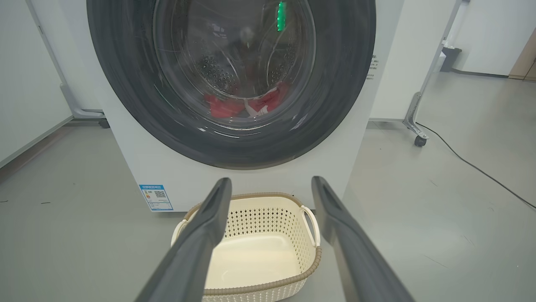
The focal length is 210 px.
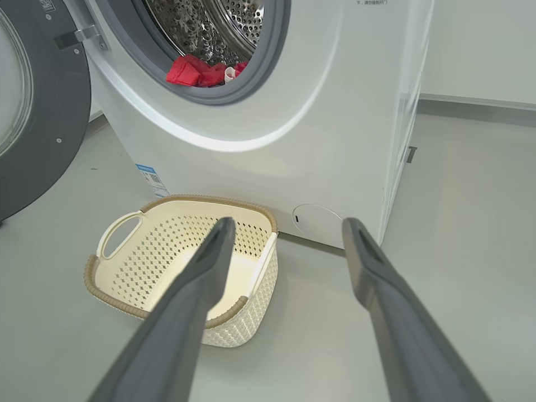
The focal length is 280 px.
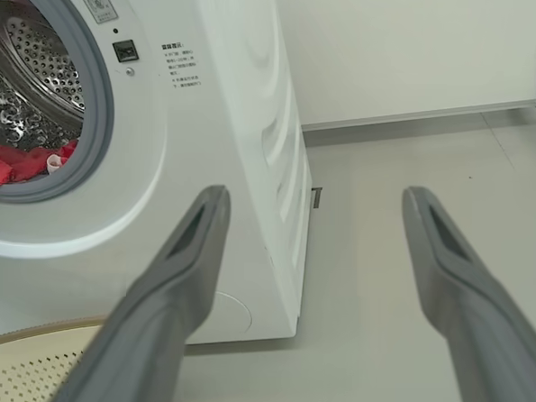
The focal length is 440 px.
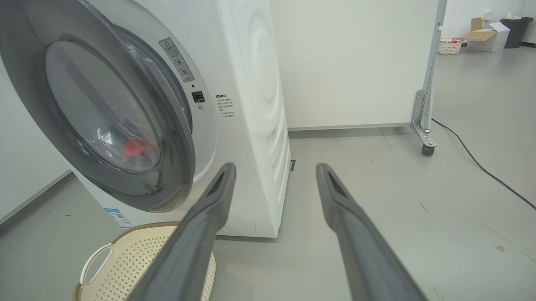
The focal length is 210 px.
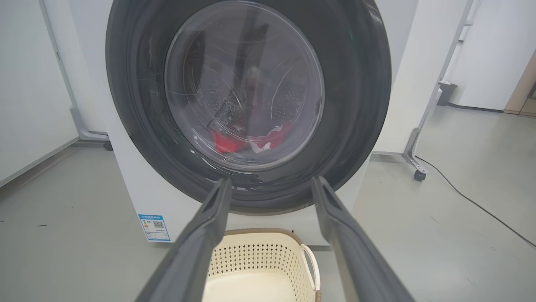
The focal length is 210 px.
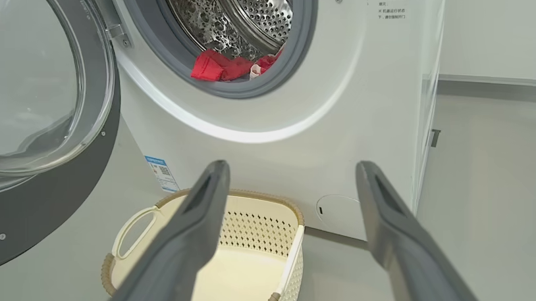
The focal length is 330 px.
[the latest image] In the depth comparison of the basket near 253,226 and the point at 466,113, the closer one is the basket near 253,226.
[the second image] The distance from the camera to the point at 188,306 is 0.07 m.
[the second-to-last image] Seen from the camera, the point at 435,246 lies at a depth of 0.68 m.
